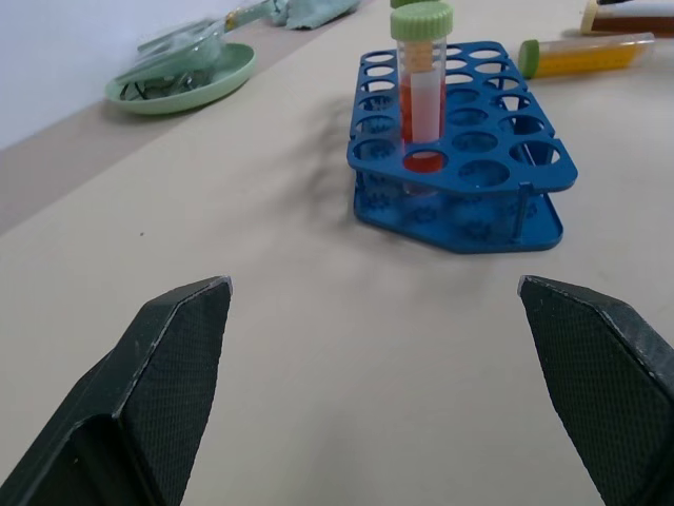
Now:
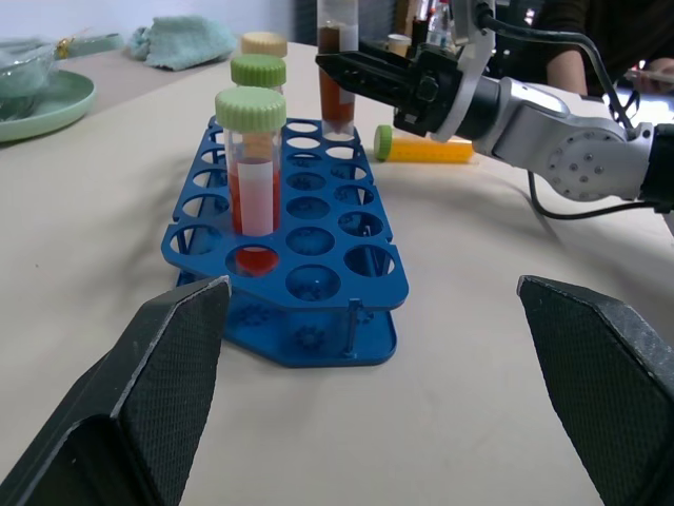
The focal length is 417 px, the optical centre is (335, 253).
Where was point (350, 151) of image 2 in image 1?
[498, 66]
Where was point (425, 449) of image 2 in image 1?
hidden
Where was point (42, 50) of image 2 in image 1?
[215, 25]
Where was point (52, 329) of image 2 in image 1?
[266, 232]
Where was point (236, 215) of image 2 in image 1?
[405, 127]
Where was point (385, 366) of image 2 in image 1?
[553, 250]
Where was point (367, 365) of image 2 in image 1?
[534, 250]
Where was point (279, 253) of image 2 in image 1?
[448, 154]
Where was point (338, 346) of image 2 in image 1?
[505, 235]
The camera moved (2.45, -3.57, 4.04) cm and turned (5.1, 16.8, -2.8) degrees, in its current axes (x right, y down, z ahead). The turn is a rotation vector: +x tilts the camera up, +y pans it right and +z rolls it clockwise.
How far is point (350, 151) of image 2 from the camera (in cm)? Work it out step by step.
Match in image 1: (498, 66)
Lens distortion: small
Without the rotation = (498, 66) rotated by (-5.1, -16.8, 2.8) degrees = (372, 124)
Disparity in y = 124 − 151 = -27 px
Pixels from centre = 124 − 253 = -129 px
Depth = (focal length × move down − pixels from centre × move ahead) / disparity = (417 × (-3.57) − (-129) × 4.04) / (-27) = (-1488.69 − (-521.16)) / (-27) = -967.53 / (-27) = 35.8 cm
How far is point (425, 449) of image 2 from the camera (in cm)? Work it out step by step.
Match in image 1: hidden, so can't triangulate
Estimated depth ≈ 18.9 cm
